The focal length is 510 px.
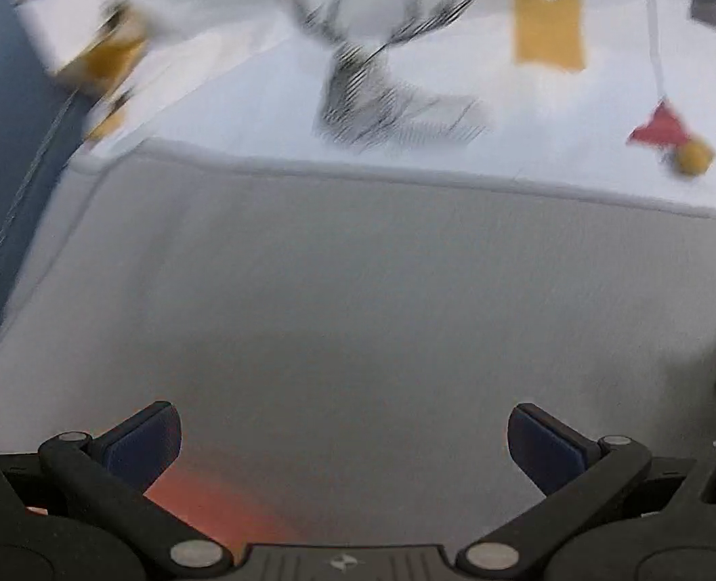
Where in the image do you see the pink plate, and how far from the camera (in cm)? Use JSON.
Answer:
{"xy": [219, 504], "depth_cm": 21.6}

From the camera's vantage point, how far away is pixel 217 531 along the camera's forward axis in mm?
213

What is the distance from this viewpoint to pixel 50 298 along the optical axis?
0.287m

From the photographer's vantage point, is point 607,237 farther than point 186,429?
Yes

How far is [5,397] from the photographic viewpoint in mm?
250

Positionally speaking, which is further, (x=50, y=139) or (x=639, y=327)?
(x=50, y=139)

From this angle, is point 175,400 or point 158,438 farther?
point 175,400

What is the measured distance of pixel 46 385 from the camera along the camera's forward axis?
0.852 ft

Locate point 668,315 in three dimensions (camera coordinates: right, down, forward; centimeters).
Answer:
(19.0, 1.6, 26.7)

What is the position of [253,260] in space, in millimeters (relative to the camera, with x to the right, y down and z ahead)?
(-65, -19, 307)

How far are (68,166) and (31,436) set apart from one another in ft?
0.750

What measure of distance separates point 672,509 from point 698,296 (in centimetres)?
26.7

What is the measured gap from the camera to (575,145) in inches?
13.02

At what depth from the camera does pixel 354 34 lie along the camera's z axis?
0.379 meters

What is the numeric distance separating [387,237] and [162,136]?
0.197 m

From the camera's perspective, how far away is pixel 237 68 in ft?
1.272

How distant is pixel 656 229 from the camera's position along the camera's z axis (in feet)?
0.968

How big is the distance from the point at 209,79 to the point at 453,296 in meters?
0.273
